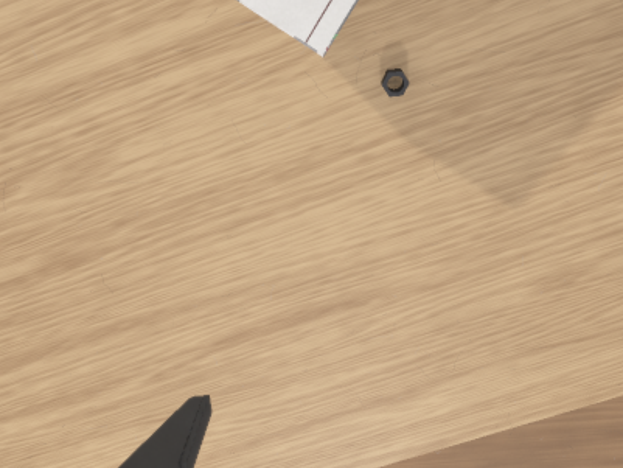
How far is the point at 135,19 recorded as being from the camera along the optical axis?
25.8 centimetres

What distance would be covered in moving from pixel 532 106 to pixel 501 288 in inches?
3.53

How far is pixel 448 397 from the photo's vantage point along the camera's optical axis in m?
0.35

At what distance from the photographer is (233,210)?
29.5 cm

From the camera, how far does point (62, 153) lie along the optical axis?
0.28 metres

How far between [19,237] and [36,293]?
29 mm

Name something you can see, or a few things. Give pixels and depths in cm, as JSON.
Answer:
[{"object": "nut", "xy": [401, 87], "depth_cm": 26.7}]

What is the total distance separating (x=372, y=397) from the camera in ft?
1.14

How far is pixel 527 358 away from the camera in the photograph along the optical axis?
0.34m

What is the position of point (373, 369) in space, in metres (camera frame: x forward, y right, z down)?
(0.338, 0.032, 0.070)

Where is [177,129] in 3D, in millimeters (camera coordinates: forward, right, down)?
(278, -54, -42)

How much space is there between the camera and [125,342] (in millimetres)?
327

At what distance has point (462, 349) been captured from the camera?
332mm

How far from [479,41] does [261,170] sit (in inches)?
4.04
